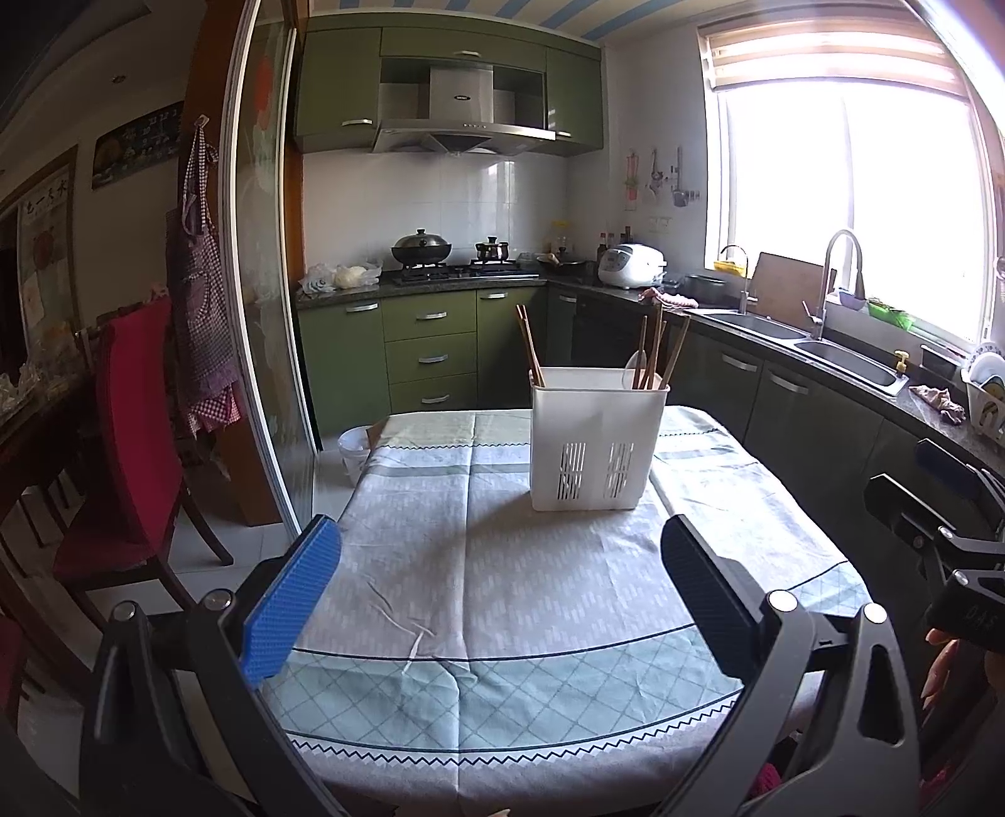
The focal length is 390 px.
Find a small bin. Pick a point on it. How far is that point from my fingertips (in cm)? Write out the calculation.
Where the fingertips would meet: pixel (498, 513), depth ≈ 13.1 cm
Small bin: pixel (595, 429), depth ≈ 39.7 cm
Ahead = object depth - fingertip depth = 39.7 - 13.1 = 26.6 cm
Right of the fingertips ≈ 10.0 cm
Down from the fingertips ≈ -1.7 cm
Straight-line distance = sqrt(ahead^2 + right^2 + down^2) = sqrt(26.6^2 + 10.0^2 + (-1.7)^2) = 28.5 cm
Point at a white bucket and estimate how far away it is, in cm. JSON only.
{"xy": [353, 444], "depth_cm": 169.6}
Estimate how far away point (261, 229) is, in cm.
103.9
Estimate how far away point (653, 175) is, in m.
1.740
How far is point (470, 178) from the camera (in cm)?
211.5
